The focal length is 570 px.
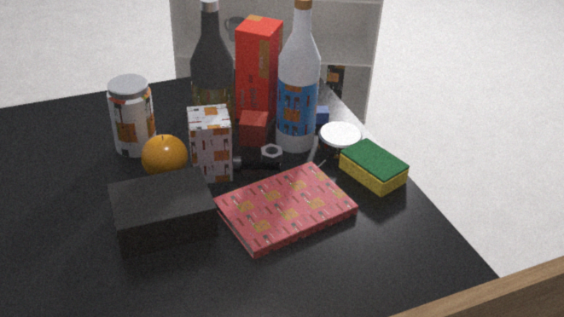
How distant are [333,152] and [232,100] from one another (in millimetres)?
215

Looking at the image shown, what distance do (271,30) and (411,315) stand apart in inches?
25.87

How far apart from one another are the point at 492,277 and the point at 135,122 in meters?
0.652

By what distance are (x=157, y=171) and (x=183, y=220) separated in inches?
5.96

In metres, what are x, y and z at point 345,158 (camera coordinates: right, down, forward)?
(0.117, -0.001, 1.049)

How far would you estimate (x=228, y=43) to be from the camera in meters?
2.329

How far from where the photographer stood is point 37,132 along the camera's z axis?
1.130 meters

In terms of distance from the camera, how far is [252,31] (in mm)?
1067

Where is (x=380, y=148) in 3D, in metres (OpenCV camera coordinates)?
(0.182, -0.018, 1.063)

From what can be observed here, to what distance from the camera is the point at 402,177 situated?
1028 mm

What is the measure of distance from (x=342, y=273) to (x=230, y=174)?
0.278 meters

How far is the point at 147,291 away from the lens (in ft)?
2.744

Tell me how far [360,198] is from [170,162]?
33.8cm

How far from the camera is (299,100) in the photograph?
3.390ft

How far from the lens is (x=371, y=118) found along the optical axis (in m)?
2.425

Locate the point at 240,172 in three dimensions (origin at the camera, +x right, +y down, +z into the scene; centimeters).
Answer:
(-7.6, 2.6, 104.7)

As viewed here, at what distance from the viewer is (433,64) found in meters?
2.821

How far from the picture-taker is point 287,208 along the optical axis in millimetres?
960
